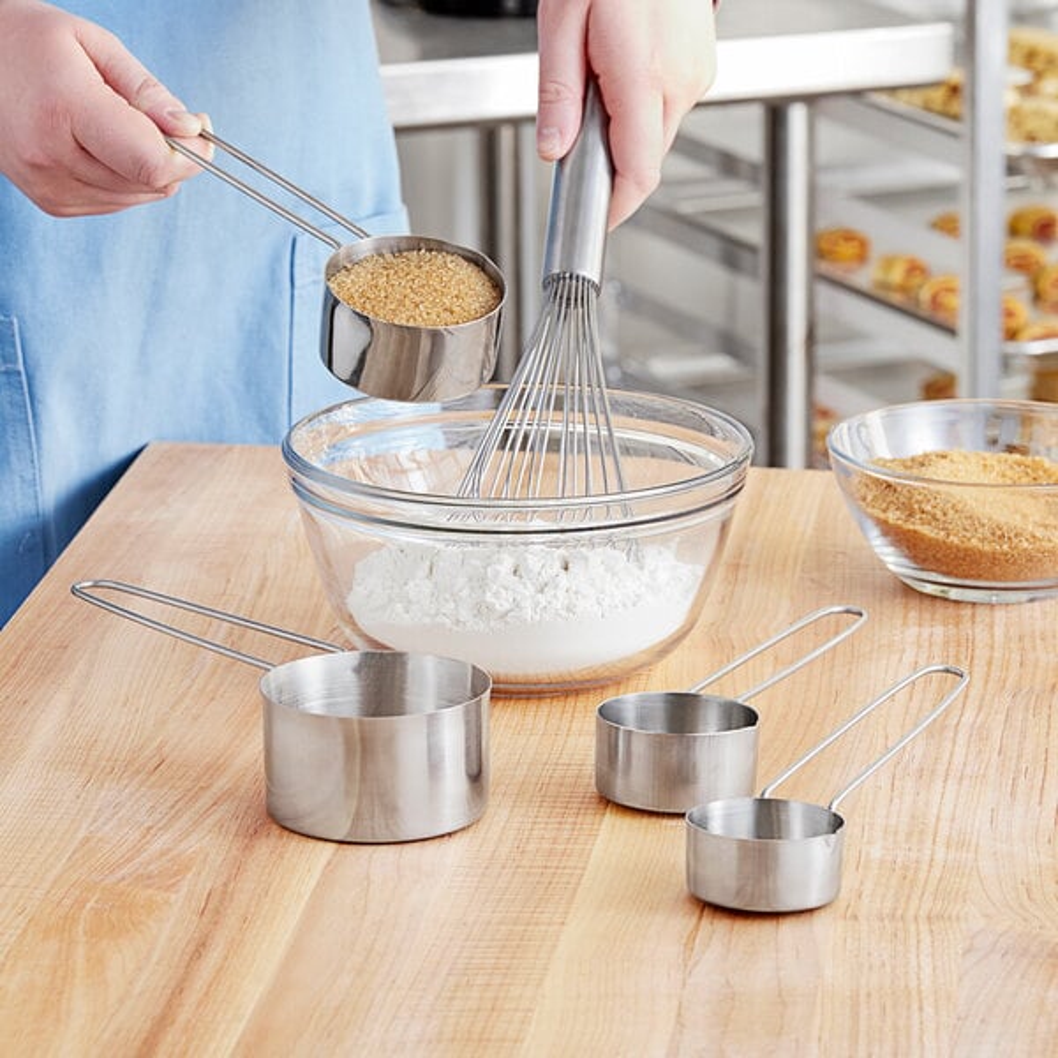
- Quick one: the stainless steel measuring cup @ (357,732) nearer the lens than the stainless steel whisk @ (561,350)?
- yes
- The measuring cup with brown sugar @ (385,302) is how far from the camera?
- About 119.1 centimeters from the camera.
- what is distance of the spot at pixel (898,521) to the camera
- Looks like 126.4 centimeters.
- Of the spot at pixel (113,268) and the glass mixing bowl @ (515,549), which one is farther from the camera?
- The spot at pixel (113,268), it's more distant.
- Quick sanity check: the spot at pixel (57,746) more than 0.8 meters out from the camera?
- yes
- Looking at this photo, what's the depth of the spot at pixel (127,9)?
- It's roughly 141.9 centimeters from the lens.
